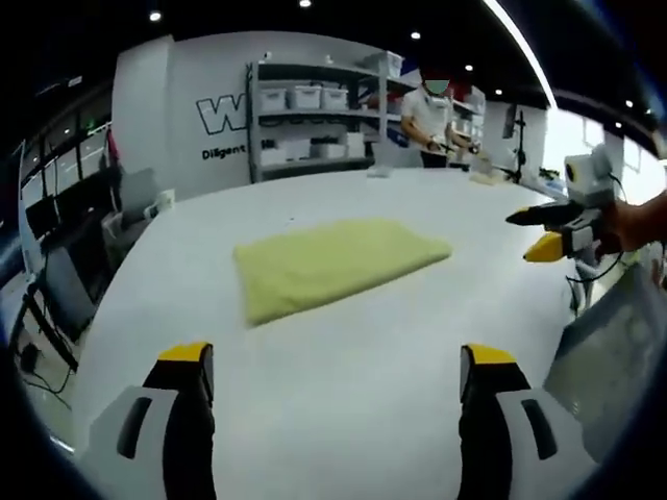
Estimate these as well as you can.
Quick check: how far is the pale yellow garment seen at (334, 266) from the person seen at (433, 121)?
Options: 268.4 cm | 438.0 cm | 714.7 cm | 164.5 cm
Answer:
164.5 cm
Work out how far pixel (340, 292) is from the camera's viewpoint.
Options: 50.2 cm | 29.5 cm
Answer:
29.5 cm
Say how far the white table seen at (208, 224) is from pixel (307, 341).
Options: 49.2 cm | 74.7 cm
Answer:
49.2 cm
